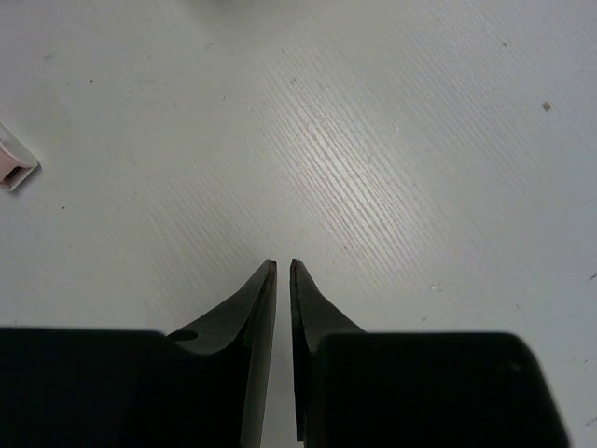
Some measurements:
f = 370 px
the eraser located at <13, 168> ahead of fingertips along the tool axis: 4.3 in
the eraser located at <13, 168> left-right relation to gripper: left
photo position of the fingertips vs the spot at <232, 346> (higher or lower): higher
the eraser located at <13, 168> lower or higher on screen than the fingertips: higher
